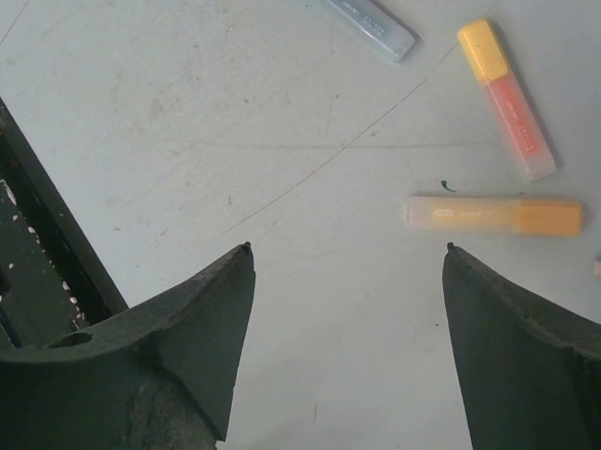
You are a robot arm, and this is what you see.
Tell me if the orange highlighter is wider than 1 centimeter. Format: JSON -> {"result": true}
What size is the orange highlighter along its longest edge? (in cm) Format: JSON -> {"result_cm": 11.5}
